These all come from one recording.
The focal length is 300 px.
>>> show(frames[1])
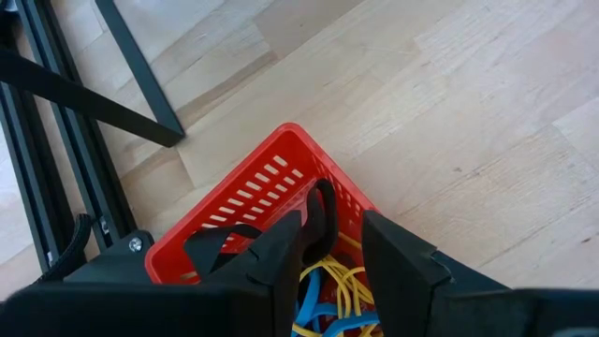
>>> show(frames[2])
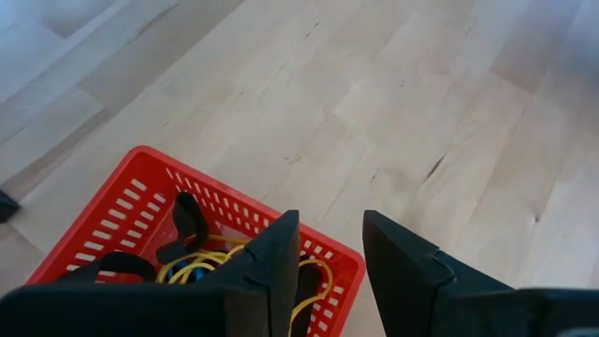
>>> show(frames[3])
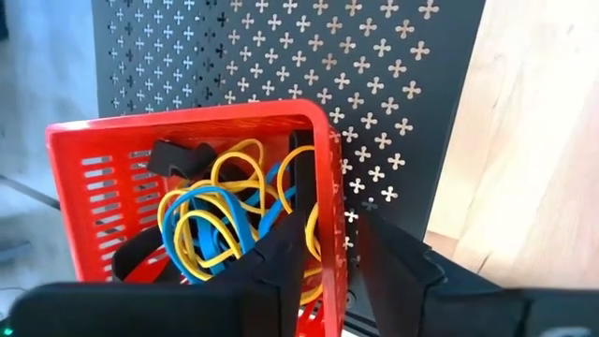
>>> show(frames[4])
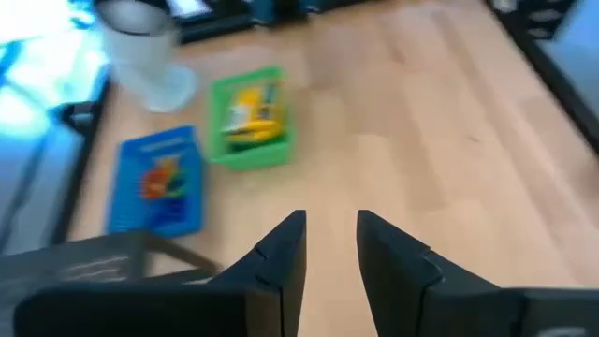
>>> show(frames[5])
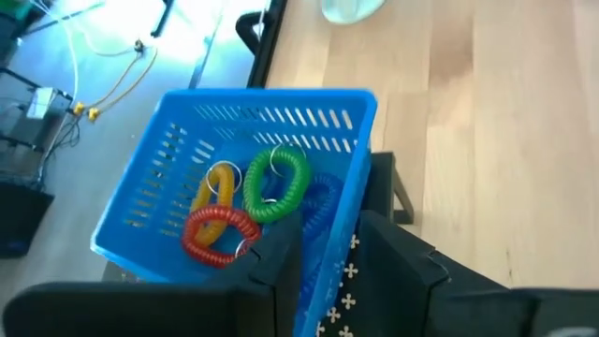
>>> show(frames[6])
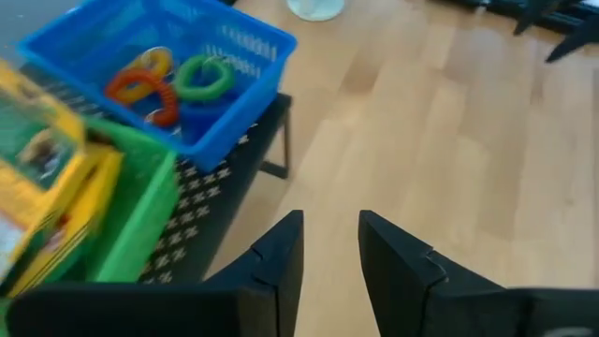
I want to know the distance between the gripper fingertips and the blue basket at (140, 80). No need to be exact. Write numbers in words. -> Eight inches
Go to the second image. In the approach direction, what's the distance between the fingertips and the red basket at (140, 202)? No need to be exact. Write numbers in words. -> Three inches
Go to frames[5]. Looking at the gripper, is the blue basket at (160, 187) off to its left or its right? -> Left
